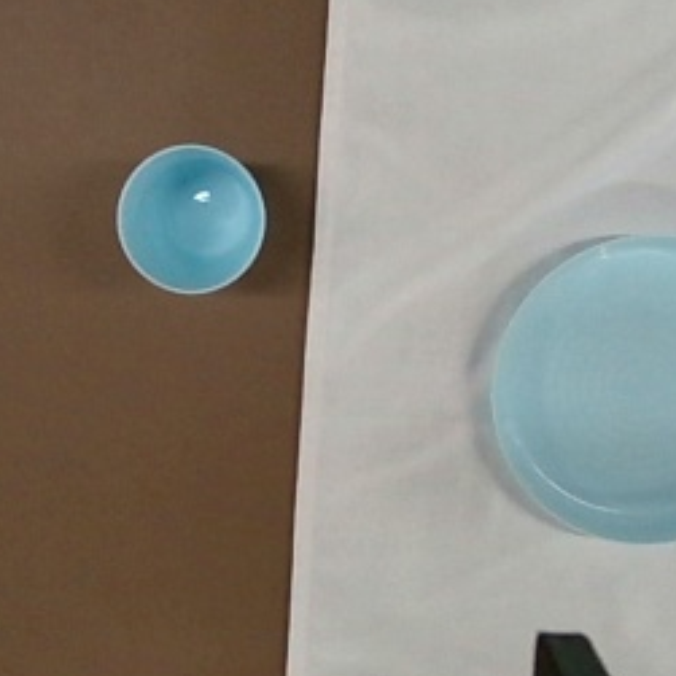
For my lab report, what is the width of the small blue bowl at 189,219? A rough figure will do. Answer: ~82 millimetres
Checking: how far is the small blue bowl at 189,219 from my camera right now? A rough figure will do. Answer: ~610 millimetres
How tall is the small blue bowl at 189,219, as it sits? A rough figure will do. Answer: ~31 millimetres
